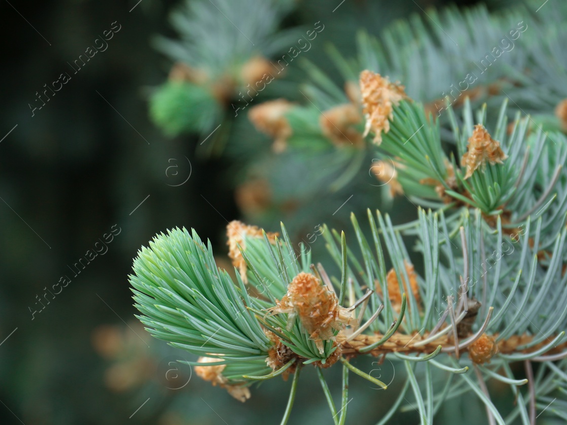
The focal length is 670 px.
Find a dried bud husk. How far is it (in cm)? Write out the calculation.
Location: (314, 307)
Edges: (287, 287), (342, 327)
Apparent span = sqrt((342 - 287)^2 + (327 - 287)^2) = 68 px
Physical span ≈ 1.1 cm
Distance from the camera = focal length * physical span / apparent span = 670 * 1.1 / 68 = 10.8 cm
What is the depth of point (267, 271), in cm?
12.4
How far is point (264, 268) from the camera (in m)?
0.125
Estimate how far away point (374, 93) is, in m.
0.134
